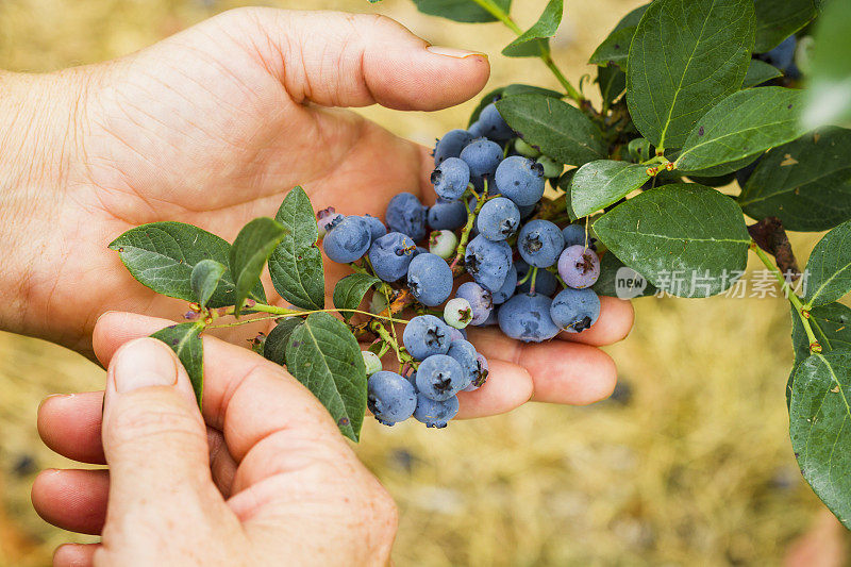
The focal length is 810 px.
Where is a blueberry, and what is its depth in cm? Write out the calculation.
Pixel: (528, 318)
Endpoints: (499, 311), (557, 328)
Apparent size = sqrt((557 - 499)^2 + (328 - 311)^2) = 60 px
Real size: about 1.5 cm
Depth = focal length * real size / apparent size = 810 * 1.5 / 60 = 20.2 cm
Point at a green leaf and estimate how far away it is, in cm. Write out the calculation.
Pixel: (176, 260)
Endpoints: (116, 238), (265, 295)
Apparent size = sqrt((265 - 116)^2 + (295 - 238)^2) = 160 px
Real size: about 3.5 cm
Depth = focal length * real size / apparent size = 810 * 3.5 / 160 = 17.7 cm
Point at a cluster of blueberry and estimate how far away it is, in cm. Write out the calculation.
Pixel: (481, 250)
Endpoints: (391, 422), (526, 145)
Apparent size = sqrt((526 - 391)^2 + (422 - 145)^2) = 308 px
Real size: about 7.4 cm
Depth = focal length * real size / apparent size = 810 * 7.4 / 308 = 19.5 cm
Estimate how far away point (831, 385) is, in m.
0.169
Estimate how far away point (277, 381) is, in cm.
16.7
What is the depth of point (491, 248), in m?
0.189
